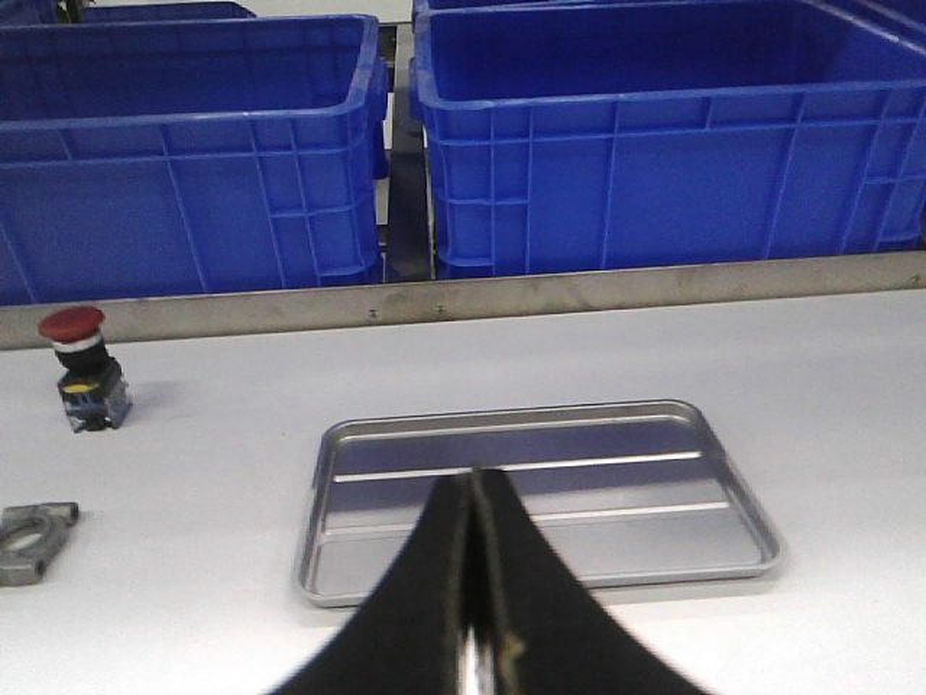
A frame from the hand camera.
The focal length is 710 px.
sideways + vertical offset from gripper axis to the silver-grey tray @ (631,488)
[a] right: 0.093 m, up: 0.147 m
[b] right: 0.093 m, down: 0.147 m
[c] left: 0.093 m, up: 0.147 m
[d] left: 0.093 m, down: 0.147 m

b

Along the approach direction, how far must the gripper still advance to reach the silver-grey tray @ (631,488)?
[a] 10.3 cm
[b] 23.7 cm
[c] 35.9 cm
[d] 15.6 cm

b

